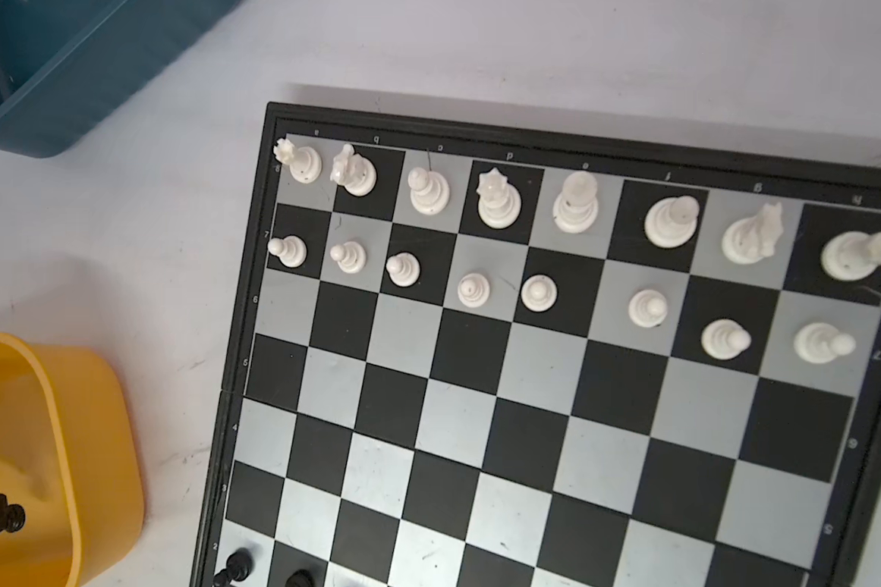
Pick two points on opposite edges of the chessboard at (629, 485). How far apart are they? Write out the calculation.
Actual span ≈ 31.7 cm
Edge pixels: (217, 421), (869, 523)
Apparent span = √((869 − 217)² + (523 − 421)²) = 660 px
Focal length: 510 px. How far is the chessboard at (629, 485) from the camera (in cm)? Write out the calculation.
Depth = focal length × actual span ÷ apparent span = 510 × 31.7 ÷ 660 = 24.5 cm
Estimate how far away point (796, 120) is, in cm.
23.1
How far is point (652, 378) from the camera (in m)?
0.234
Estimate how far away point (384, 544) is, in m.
0.277
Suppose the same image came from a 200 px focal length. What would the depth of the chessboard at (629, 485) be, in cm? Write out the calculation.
Depth = focal length × actual span ÷ apparent span = 200 × 31.7 ÷ 660 = 9.6 cm
